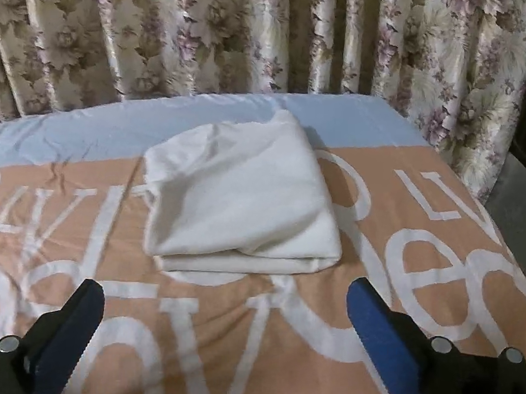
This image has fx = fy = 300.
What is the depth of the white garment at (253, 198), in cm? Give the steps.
Real size: about 18.9 cm
Edge pixels: (147, 221), (326, 184)
Apparent size = sqrt((326 - 147)^2 + (221 - 184)^2) = 183 px
Distance from the camera = focal length * real size / apparent size = 300 * 18.9 / 183 = 31.0 cm
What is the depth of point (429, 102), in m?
0.69
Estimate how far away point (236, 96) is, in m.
0.64
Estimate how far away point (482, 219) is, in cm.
31.0
